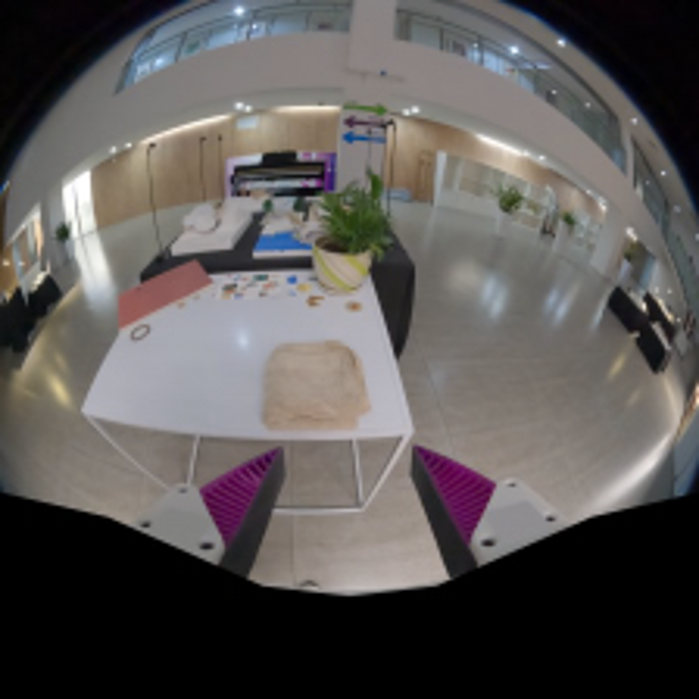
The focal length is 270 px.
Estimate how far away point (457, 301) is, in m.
2.40
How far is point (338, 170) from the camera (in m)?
3.16
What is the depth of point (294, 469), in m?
1.18
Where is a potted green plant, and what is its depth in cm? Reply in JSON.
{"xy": [354, 223], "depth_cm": 66.8}
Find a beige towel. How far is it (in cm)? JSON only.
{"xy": [322, 385], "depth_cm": 54.7}
